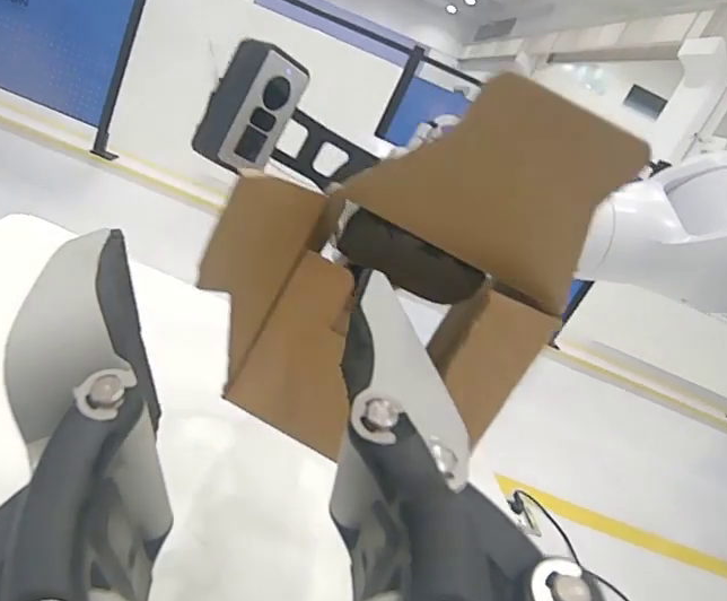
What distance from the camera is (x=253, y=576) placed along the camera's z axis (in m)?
0.327

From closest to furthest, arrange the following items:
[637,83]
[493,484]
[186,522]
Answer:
[186,522] → [493,484] → [637,83]

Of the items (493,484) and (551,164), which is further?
(493,484)

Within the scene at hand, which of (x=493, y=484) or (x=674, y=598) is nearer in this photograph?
(x=493, y=484)

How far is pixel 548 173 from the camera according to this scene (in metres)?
0.132

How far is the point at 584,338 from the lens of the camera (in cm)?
370.0

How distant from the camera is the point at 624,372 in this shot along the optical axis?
3678 millimetres

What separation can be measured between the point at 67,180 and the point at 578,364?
3.045 m

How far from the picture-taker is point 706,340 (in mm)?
3612

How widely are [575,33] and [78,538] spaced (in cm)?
706.5

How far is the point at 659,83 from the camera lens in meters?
5.837

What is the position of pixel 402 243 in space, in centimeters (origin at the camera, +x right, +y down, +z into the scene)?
(1.1, -1.7, 16.9)

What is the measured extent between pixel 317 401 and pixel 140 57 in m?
3.121

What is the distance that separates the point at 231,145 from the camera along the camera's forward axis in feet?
0.893

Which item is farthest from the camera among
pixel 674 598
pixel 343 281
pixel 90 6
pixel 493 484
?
pixel 90 6

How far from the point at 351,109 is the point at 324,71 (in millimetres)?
247

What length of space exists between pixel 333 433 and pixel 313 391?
17 millimetres

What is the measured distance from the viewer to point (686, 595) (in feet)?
5.953

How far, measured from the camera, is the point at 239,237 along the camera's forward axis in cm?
15.4

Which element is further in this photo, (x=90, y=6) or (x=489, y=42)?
(x=489, y=42)

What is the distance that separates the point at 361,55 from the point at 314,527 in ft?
9.380

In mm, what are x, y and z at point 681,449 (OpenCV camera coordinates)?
(1521, 716, 2915)

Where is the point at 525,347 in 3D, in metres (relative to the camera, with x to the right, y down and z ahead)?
(0.046, 0.013, 0.168)
